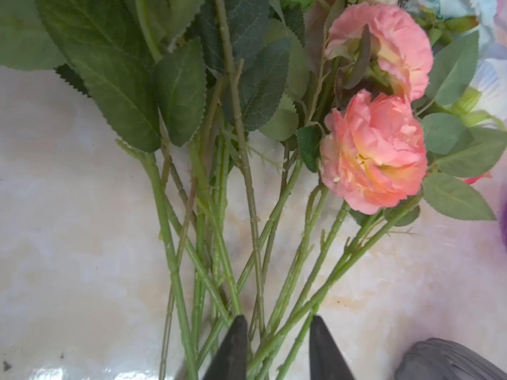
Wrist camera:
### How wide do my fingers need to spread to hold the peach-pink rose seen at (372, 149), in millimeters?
71 millimeters wide.

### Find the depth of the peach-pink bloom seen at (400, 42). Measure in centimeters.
Somewhere near 15.9 centimeters.

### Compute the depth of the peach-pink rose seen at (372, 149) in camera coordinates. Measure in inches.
It's about 6.0 inches away.

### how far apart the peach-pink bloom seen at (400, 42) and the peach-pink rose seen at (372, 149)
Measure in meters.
roughly 0.066 meters

